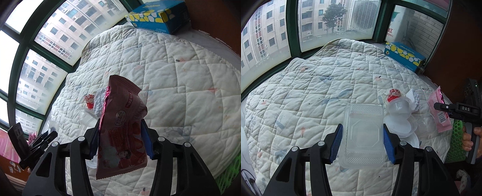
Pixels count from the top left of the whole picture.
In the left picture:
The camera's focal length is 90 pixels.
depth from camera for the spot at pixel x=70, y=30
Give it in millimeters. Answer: 401 millimeters
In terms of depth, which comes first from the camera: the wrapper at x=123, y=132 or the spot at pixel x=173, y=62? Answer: The wrapper at x=123, y=132
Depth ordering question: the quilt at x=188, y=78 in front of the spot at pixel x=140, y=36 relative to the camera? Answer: Yes
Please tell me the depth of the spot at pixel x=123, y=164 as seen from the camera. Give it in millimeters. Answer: 95 millimeters
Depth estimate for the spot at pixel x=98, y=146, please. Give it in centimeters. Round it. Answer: 9 centimeters
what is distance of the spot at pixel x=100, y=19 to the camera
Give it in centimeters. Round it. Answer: 43 centimeters
